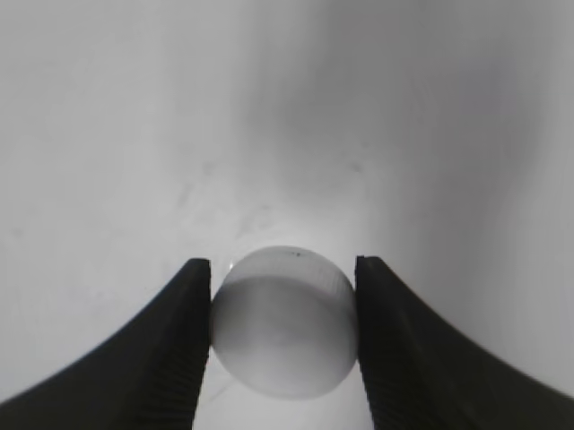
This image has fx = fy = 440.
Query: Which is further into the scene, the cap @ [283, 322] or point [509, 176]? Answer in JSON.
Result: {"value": "point [509, 176]"}
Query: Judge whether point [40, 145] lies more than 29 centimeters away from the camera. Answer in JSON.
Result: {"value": false}
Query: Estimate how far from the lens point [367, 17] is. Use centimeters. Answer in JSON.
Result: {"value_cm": 15.1}
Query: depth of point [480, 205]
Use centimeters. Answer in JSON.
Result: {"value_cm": 16.2}
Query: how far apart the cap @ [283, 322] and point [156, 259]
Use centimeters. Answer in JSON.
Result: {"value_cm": 9.2}
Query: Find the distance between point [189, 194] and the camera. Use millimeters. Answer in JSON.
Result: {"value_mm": 173}
